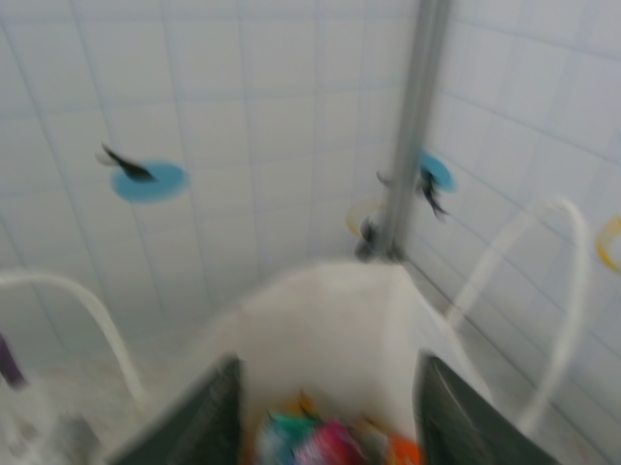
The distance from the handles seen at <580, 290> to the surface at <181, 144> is 48.1 cm.
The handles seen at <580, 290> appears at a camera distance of 43.6 cm.
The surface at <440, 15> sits 50.7 cm from the camera.
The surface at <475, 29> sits 48.4 cm from the camera.
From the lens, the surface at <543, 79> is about 41.9 cm away.
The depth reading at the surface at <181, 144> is 49.4 cm.
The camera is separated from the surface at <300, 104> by 52.9 cm.
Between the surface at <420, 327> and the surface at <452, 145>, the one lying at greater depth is the surface at <452, 145>.
